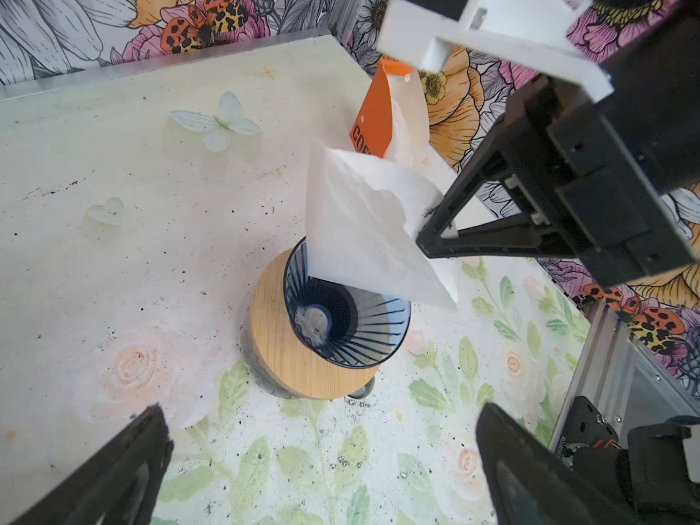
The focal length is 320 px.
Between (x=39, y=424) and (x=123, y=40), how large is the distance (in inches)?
17.25

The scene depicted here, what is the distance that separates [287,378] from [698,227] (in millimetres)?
623

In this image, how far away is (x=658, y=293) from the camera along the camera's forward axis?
0.573 m

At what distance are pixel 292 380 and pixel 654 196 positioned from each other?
211mm

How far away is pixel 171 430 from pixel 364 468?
189 millimetres

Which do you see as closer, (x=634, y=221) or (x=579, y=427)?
(x=634, y=221)

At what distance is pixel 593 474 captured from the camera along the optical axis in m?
0.390

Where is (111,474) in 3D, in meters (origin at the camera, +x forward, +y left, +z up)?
(0.069, 0.054, -0.044)

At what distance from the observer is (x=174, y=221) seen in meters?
0.345

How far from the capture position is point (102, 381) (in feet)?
0.873

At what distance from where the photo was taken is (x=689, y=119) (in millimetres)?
112

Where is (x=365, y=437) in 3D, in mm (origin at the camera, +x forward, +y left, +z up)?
(347, -14, -172)

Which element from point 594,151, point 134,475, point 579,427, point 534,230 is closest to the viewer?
point 134,475

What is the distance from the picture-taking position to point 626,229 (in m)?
0.116

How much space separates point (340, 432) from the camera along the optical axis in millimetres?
338

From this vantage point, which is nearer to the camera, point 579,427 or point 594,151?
point 594,151

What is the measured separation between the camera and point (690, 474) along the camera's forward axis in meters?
0.315
